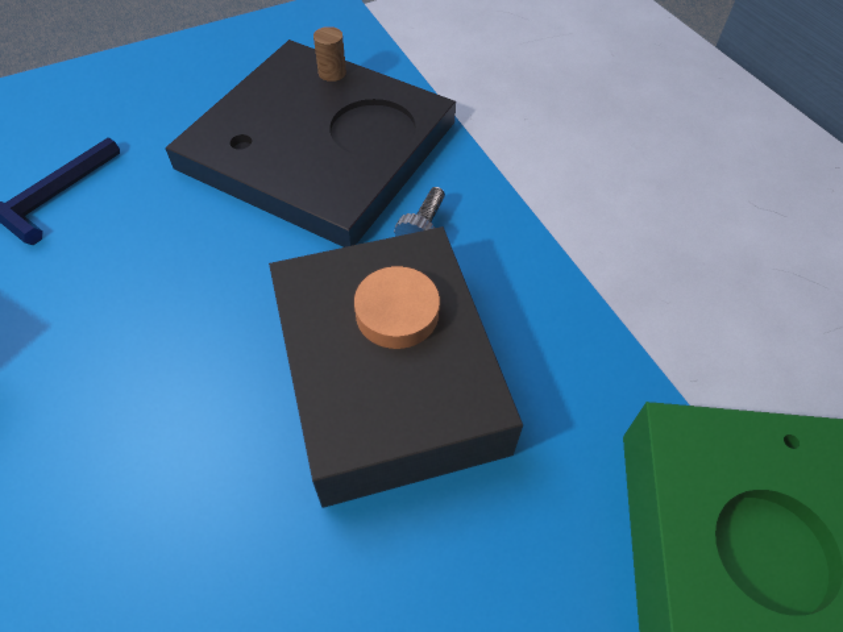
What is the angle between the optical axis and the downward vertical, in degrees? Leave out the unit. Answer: 34
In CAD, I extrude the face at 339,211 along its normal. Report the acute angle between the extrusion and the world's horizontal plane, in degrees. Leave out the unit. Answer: 90
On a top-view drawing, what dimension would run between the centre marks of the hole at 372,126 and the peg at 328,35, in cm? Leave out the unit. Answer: 5.0
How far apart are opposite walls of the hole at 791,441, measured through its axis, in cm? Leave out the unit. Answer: 0.5
